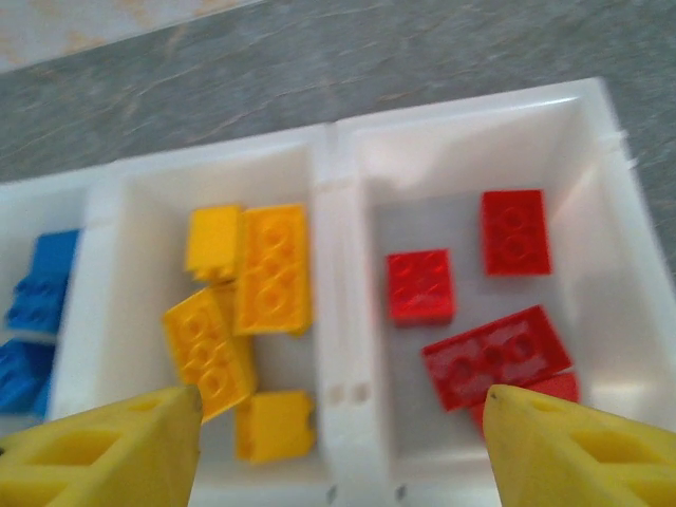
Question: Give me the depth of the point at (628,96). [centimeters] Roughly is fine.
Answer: 26 centimeters.

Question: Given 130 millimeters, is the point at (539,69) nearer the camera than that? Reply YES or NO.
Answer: NO.

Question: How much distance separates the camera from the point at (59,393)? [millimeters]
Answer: 177 millimeters.

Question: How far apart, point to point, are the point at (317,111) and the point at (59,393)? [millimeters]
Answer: 230 millimeters.

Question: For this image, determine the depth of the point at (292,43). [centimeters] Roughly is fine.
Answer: 33 centimeters.

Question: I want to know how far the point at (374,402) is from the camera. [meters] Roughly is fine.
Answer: 0.15 meters.

